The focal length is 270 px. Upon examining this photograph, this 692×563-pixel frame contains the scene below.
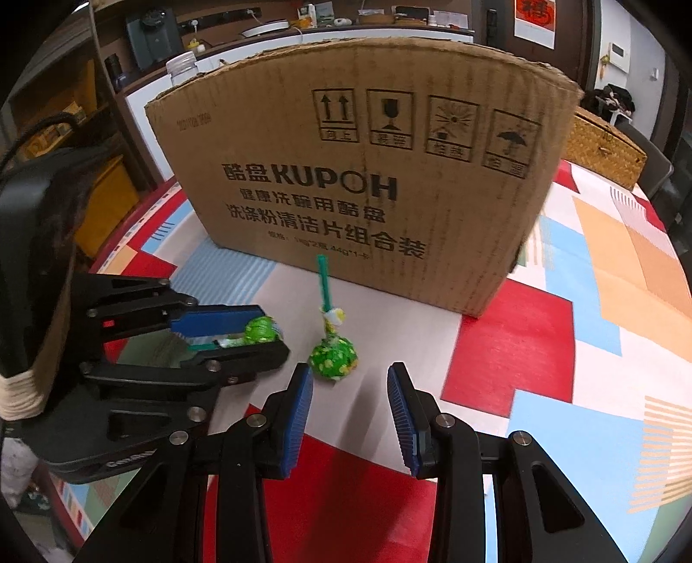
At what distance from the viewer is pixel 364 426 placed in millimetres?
137

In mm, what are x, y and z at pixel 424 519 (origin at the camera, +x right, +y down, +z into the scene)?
(40, 119, 103)

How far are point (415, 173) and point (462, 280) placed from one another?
0.068 metres

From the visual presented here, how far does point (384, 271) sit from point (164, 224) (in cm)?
29.3

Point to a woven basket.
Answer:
(606, 147)

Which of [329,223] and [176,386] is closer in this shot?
[176,386]

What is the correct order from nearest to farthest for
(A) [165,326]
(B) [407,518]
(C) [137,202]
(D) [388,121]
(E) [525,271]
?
(D) [388,121] → (B) [407,518] → (A) [165,326] → (E) [525,271] → (C) [137,202]

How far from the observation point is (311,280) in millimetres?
196

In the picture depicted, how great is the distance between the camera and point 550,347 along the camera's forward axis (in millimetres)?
147

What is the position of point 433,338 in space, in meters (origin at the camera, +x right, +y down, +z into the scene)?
(0.053, 0.025, 0.162)

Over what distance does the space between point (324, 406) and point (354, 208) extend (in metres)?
0.110

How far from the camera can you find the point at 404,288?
0.167 meters

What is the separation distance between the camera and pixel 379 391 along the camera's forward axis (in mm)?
148

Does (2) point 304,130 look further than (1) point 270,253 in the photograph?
No

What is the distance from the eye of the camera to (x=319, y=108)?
0.083 m

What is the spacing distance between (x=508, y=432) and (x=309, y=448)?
11.7 centimetres

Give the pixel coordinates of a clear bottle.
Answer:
[181, 72]

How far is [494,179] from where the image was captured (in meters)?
0.081

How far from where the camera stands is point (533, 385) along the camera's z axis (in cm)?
13.5
